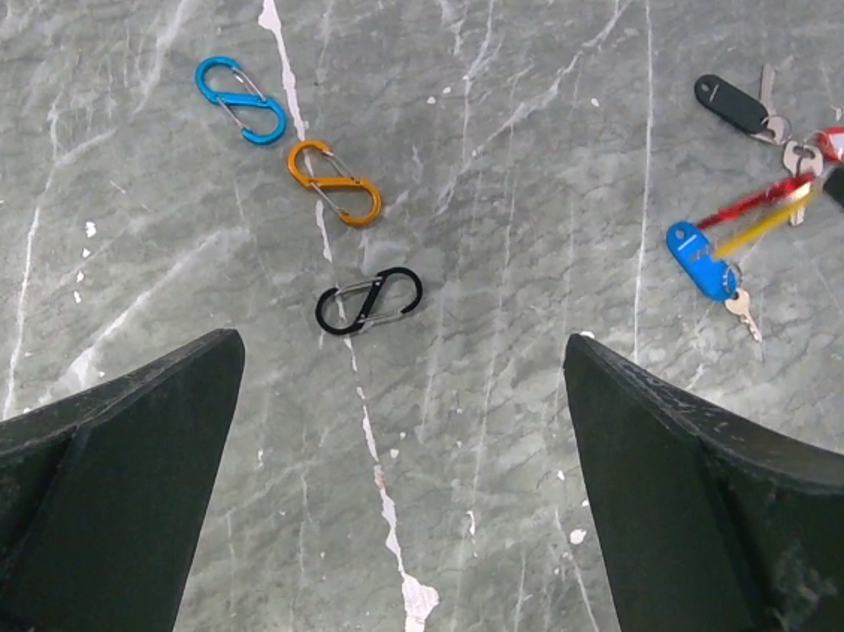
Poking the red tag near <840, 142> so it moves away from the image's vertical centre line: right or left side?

left

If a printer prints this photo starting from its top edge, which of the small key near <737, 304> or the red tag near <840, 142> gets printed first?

the red tag

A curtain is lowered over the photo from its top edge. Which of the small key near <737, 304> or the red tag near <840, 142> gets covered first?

the red tag

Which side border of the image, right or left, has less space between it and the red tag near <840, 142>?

right

